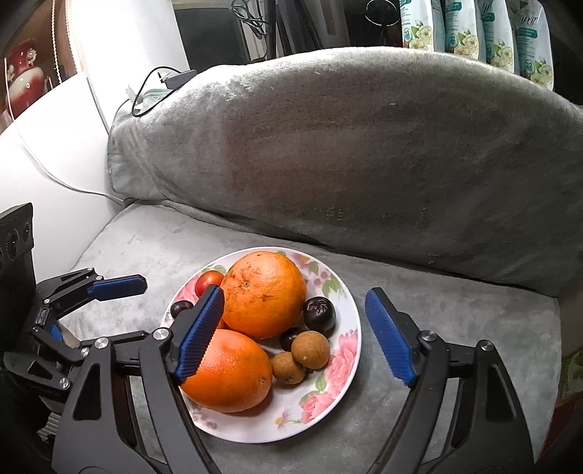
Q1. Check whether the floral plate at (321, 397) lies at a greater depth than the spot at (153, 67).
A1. no

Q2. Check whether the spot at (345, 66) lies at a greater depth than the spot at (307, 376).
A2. no

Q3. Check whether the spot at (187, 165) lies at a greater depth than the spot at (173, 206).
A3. no

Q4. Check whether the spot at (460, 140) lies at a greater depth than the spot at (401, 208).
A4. no

